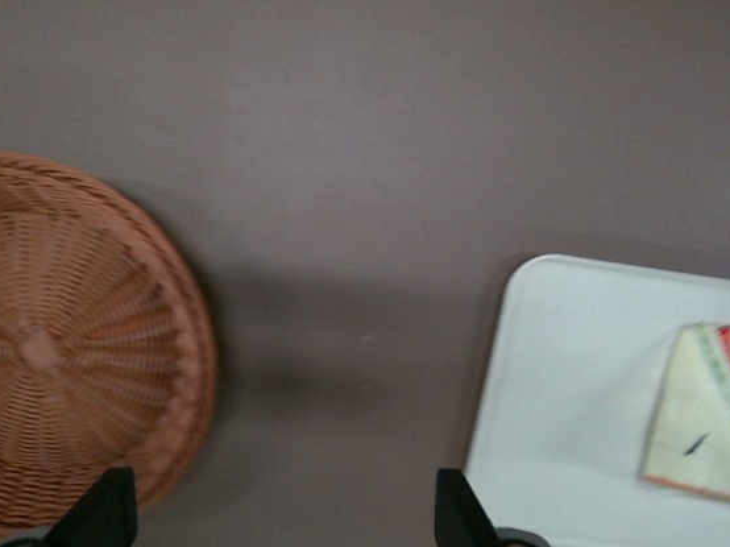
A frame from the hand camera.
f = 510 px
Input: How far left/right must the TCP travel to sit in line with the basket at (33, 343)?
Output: left by 0.22 metres
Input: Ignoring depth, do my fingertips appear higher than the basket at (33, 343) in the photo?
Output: no
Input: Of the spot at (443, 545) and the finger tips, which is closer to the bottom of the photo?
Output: the spot at (443, 545)
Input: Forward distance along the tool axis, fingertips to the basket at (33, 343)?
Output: 0.24 metres
